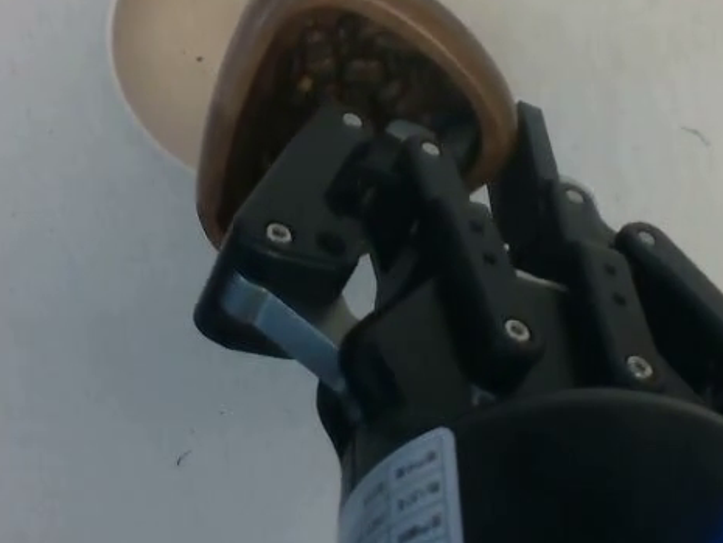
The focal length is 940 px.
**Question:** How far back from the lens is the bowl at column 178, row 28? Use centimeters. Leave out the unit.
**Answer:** 40.4

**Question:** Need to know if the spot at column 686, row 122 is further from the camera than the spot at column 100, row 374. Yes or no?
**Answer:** no

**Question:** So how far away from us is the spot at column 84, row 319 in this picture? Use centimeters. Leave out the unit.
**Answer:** 52.5

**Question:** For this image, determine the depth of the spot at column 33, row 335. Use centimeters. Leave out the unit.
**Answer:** 53.5

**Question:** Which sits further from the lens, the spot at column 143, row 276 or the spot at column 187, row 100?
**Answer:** spot at column 143, row 276

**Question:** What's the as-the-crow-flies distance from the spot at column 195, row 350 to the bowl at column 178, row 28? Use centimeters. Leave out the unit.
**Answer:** 19.7

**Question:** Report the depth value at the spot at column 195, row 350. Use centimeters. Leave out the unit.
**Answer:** 53.4

